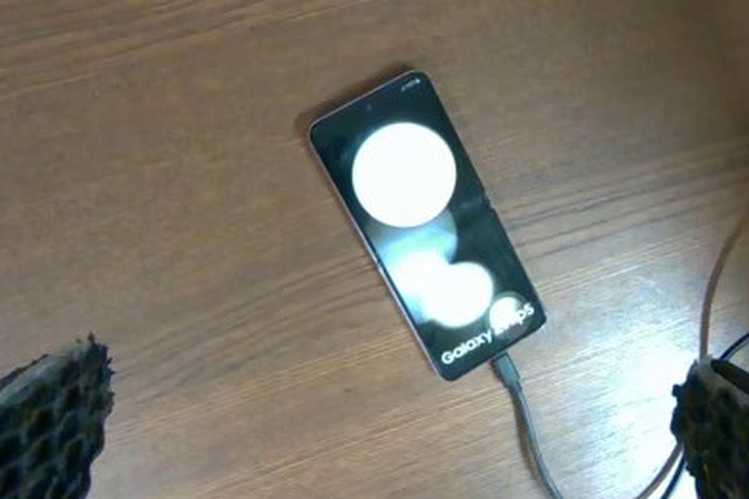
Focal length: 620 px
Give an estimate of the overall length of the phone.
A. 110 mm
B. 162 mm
B

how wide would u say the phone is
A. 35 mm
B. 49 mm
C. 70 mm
C

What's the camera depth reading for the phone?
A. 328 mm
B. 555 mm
A

